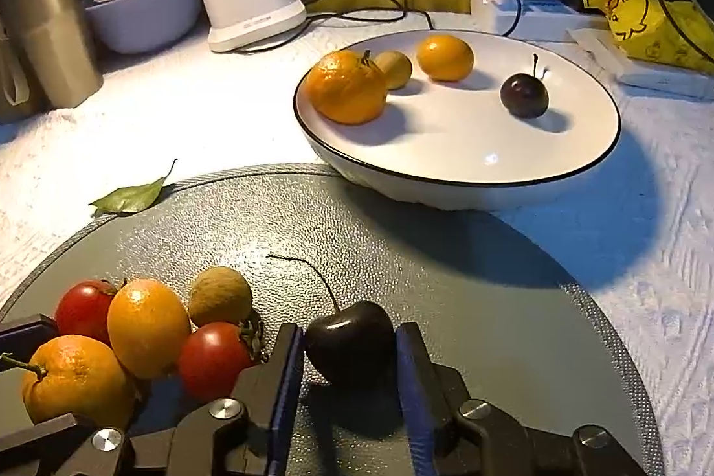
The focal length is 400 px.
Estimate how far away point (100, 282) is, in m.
0.143
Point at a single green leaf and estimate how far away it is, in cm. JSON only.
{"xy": [130, 198], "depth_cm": 20.8}
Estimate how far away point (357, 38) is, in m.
0.334
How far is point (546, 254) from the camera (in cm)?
15.3
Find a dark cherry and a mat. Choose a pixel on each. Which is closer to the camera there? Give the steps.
Dark cherry: at (350, 342), depth ≈ 11.6 cm
Mat: at (483, 272), depth ≈ 15.1 cm
Comparison: 11.6 < 15.1
Answer: dark cherry
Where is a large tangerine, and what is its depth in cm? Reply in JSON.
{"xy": [347, 86], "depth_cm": 19.7}
